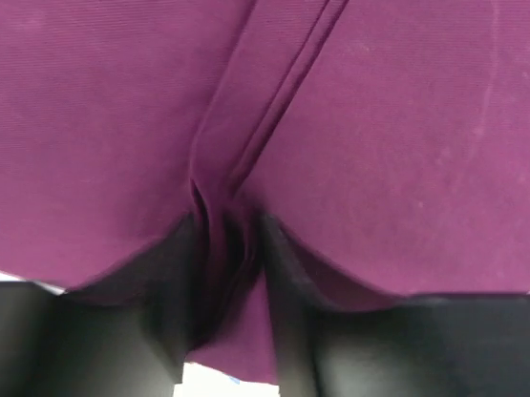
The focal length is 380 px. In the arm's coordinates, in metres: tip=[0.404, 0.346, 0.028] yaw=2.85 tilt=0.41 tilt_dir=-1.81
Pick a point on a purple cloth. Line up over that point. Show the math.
Purple cloth: at (234, 158)
Spot straight below the gripper: (228, 219)
Error right in the picture ≈ 0.002 m
Error up in the picture ≈ 0.030 m
Picture right, in the arm's axes = (cos(yaw), sin(yaw)) = (cos(2.85), sin(2.85)) = (-0.958, 0.287)
Picture up, in the arm's axes = (-sin(yaw), cos(yaw)) = (-0.287, -0.958)
Move = error right * picture right + error up * picture up = 0.002 * (-0.958, 0.287) + 0.030 * (-0.287, -0.958) = (-0.011, -0.028) m
Target = tip + move = (0.404, 0.346) + (-0.011, -0.028) = (0.393, 0.318) m
Distance to move = sqrt((-0.011)^2 + (-0.028)^2) = 0.030 m
Lined up before the move (within 0.02 m)? 0.030 >= 0.02, so no
